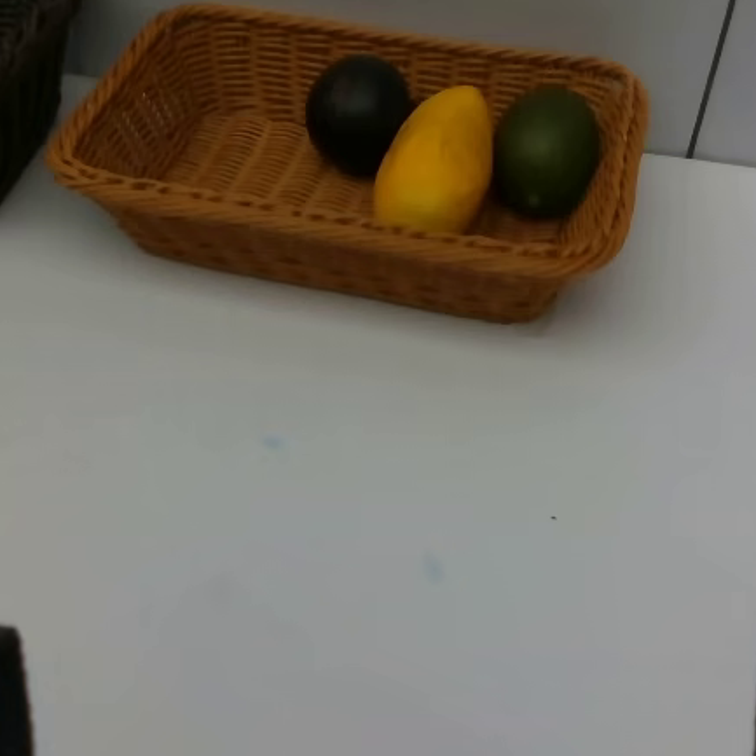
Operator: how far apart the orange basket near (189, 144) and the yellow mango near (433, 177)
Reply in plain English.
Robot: Straight-line distance, the orange basket near (189, 144) to the yellow mango near (433, 177): 18.6 cm.
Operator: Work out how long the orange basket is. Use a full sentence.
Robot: The physical length of the orange basket comes to roughly 30.0 cm.
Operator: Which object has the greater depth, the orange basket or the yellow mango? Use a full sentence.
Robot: For the orange basket versus the yellow mango, the deeper object is the orange basket.
